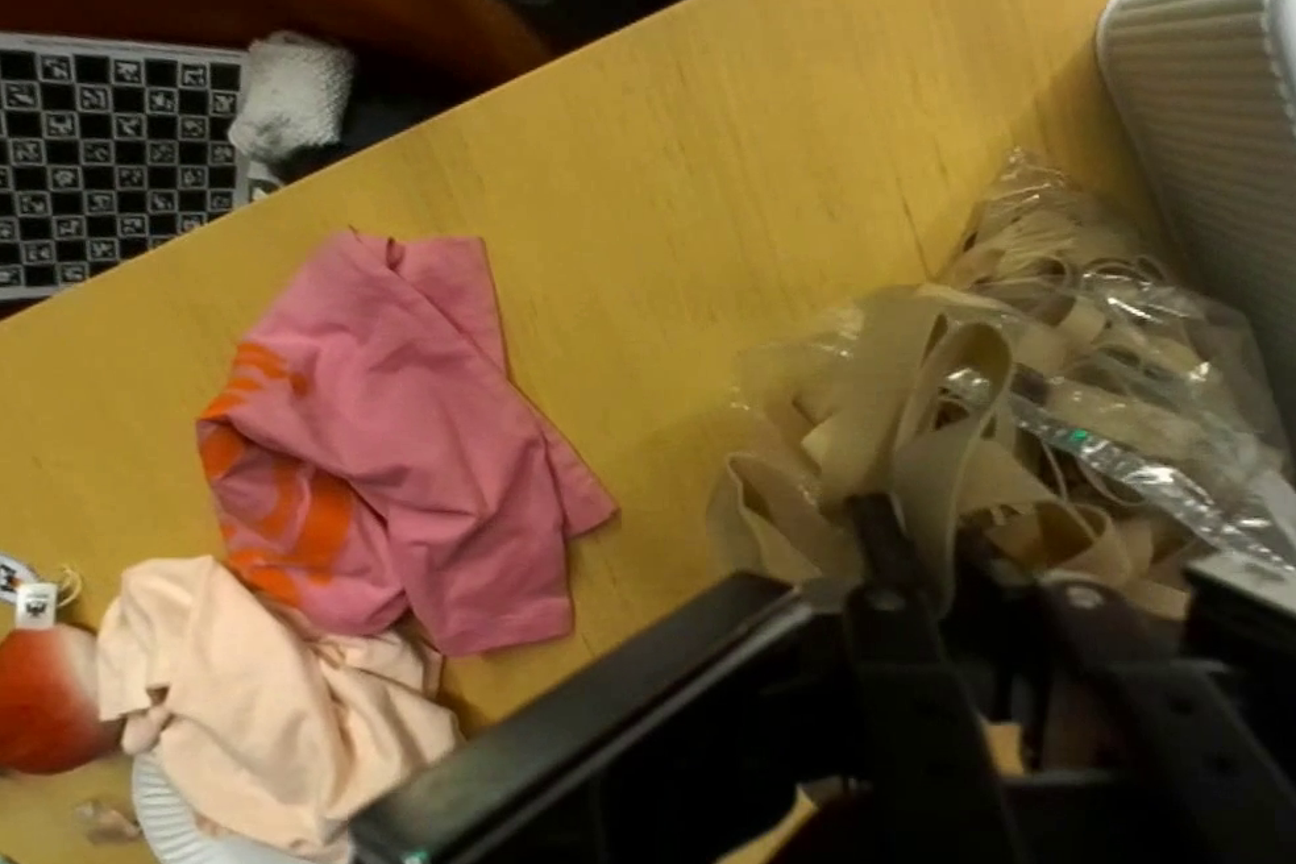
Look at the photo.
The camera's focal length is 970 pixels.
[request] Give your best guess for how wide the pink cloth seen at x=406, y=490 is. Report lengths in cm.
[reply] 16.7
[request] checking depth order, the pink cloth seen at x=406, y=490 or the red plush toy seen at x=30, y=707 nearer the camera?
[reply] pink cloth
